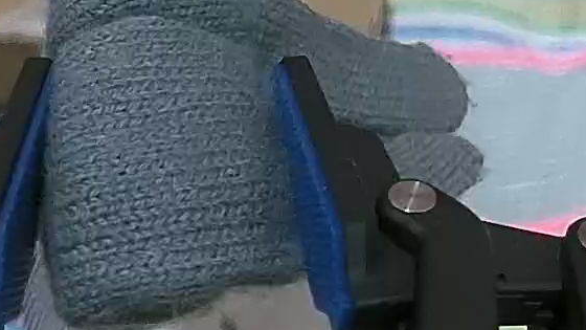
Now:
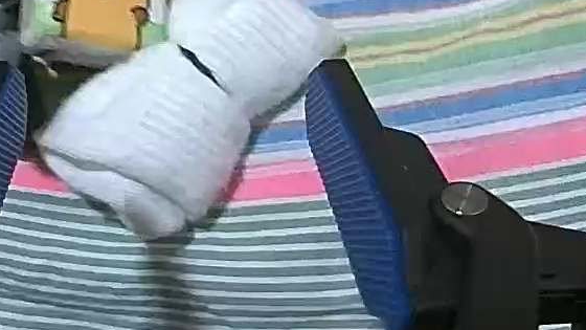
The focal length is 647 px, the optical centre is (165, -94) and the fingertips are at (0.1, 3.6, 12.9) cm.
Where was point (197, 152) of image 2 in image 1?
out of view
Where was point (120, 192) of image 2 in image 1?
out of view
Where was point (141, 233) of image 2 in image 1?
out of view
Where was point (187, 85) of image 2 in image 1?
out of view
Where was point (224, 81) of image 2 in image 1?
out of view
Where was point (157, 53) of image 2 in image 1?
[201, 323]
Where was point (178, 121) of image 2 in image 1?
out of view
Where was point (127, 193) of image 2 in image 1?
out of view
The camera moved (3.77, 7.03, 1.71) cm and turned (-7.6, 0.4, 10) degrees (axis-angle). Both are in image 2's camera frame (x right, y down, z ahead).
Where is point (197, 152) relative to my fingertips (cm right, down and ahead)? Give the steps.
Same point in image 1: out of view, so can't triangulate
Depth by eye ≈ 17.3 cm
Right of the camera ≈ 0.9 cm
Down from the camera ≈ 6.9 cm
From the fingertips = (right, down, depth) - fingertips = (0.9, 6.9, 17.3) - (0.1, 3.6, 12.9) = (0.8, 3.3, 4.4) cm
Would closing now pinch that exact spot? no
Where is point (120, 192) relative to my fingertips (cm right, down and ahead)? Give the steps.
Same point in image 1: out of view, so can't triangulate
Depth by eye ≈ 16.7 cm
Right of the camera ≈ -1.2 cm
Down from the camera ≈ 7.9 cm
From the fingertips = (right, down, depth) - fingertips = (-1.2, 7.9, 16.7) - (0.1, 3.6, 12.9) = (-1.3, 4.3, 3.8) cm
Would closing now pinch that exact spot? no
